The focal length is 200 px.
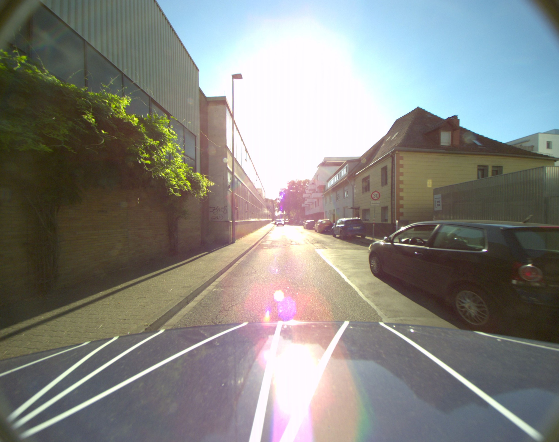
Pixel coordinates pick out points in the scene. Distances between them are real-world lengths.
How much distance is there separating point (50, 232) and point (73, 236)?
608 mm

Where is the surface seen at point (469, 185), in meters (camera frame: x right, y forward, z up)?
(7.97, 8.29, 1.60)

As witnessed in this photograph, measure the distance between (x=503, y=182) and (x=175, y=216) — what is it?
11.9 metres

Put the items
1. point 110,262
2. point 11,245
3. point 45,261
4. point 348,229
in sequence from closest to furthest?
point 11,245, point 45,261, point 110,262, point 348,229

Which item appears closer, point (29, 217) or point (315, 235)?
point (29, 217)

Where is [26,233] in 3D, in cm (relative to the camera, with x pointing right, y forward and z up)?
(-453, 350, -19)

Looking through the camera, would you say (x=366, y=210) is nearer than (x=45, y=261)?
No

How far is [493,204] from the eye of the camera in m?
7.30

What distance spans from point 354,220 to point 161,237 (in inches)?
472

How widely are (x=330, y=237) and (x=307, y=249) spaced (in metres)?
5.54

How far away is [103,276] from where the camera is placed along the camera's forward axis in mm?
4910

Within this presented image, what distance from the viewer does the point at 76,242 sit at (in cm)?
430

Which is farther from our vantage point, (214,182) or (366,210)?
(366,210)

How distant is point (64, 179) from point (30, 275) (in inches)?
71.0

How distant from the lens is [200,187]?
22.5 feet

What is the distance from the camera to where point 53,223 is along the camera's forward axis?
3885mm

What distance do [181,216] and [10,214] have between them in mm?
4270

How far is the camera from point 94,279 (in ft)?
15.4

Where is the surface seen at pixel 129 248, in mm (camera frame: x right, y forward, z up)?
(-4390, 5695, -733)

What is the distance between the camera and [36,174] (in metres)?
3.31

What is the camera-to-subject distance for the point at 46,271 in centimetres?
365

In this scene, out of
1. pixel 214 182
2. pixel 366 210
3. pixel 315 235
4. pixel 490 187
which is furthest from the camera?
pixel 366 210

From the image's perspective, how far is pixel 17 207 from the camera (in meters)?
3.37
